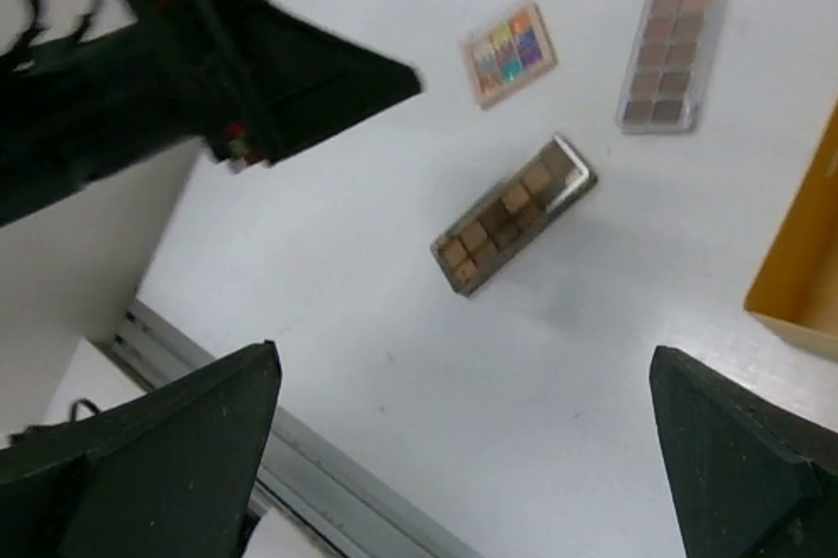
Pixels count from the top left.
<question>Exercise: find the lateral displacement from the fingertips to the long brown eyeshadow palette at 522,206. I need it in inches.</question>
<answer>From here, 1.2 inches to the right.</answer>
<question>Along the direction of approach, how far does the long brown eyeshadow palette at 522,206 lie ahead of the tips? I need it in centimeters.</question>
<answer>Estimated 25.9 centimeters.</answer>
